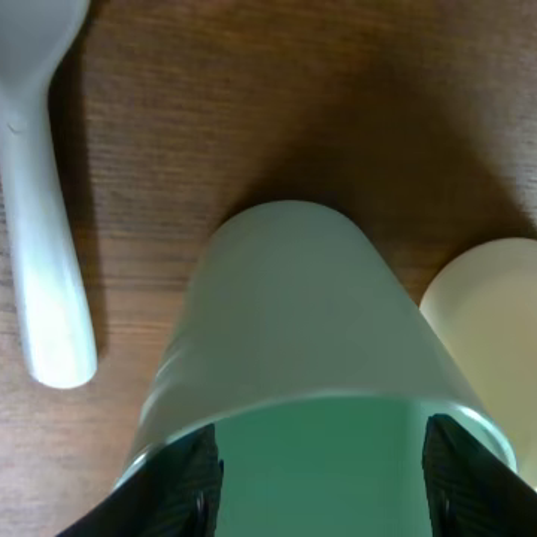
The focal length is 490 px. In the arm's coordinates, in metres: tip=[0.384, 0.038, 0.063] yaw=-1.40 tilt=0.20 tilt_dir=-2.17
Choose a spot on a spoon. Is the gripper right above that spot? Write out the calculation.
Spoon: pixel (15, 35)
Spot straight below the gripper: (292, 247)
Gap right in the image: about -0.061 m
Gap up in the image: about 0.063 m
Image right, in the arm's axes = (cos(yaw), sin(yaw)) = (cos(-1.40), sin(-1.40)) = (0.170, -0.985)
Image up, in the arm's axes = (-sin(yaw), cos(yaw)) = (0.985, 0.170)
Move = gap right * image right + gap up * image up = -0.061 * (0.170, -0.985) + 0.063 * (0.985, 0.170) = (0.052, 0.071) m
Goal = tip + move = (0.384, 0.038) + (0.052, 0.071) = (0.436, 0.109) m
Distance to move = sqrt(0.052^2 + 0.071^2) = 0.088 m
Lined up (within 0.02 m)? 0.088 >= 0.02, so no
